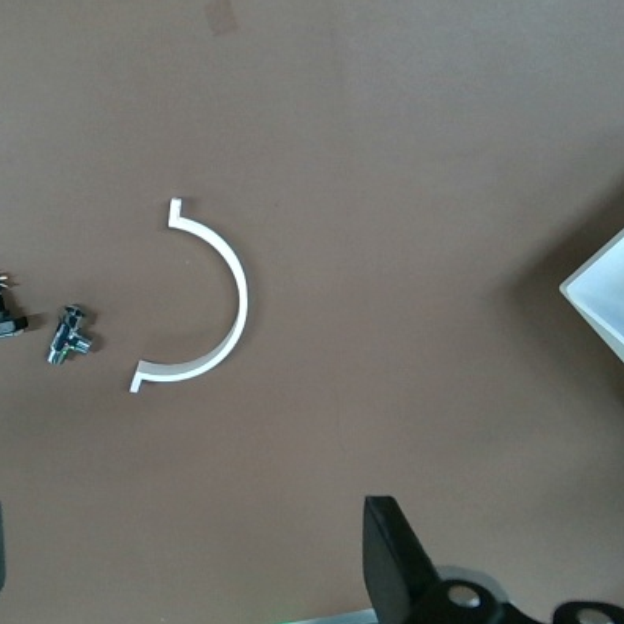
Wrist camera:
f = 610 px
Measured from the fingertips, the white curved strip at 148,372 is 448 mm away.
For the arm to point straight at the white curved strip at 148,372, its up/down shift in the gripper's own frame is 67 mm down.
